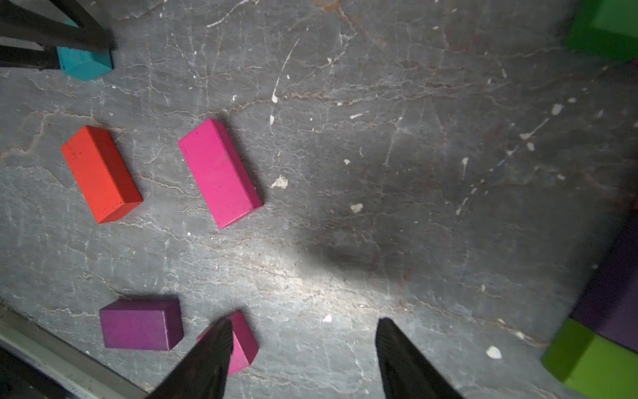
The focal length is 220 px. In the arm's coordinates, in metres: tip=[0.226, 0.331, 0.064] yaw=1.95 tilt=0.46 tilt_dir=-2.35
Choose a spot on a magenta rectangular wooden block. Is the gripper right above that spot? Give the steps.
Magenta rectangular wooden block: pixel (244, 344)
Where the gripper would land: (326, 277)
Gap right in the picture ≈ -0.055 m
Gap up in the picture ≈ -0.045 m
Picture right, in the arm's axes = (cos(yaw), sin(yaw)) = (cos(1.95), sin(1.95)) = (-0.370, 0.929)
Picture up, in the arm's axes = (-sin(yaw), cos(yaw)) = (-0.929, -0.370)
Move = gap right × picture right + gap up × picture up = -0.055 × (-0.370, 0.929) + (-0.045) × (-0.929, -0.370) = (0.062, -0.034) m
New position = tip + move = (0.226, 0.331) + (0.062, -0.034) = (0.288, 0.297) m
Distance to move = √(0.062² + (-0.034)²) = 0.071 m
Lined up (within 0.02 m)? 0.071 ≥ 0.02, so no
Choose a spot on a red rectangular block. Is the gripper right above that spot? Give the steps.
Red rectangular block: pixel (91, 155)
Where the gripper would land: (326, 277)
Gap right in the picture ≈ -0.167 m
Gap up in the picture ≈ 0.075 m
Picture right, in the arm's axes = (cos(yaw), sin(yaw)) = (cos(1.95), sin(1.95)) = (-0.370, 0.929)
Picture up, in the arm's axes = (-sin(yaw), cos(yaw)) = (-0.929, -0.370)
Move = gap right × picture right + gap up × picture up = -0.167 × (-0.370, 0.929) + 0.075 × (-0.929, -0.370) = (-0.008, -0.183) m
New position = tip + move = (0.226, 0.331) + (-0.008, -0.183) = (0.218, 0.148) m
Distance to move = √((-0.008)² + (-0.183)²) = 0.183 m
Lined up (within 0.02 m)? 0.183 ≥ 0.02, so no
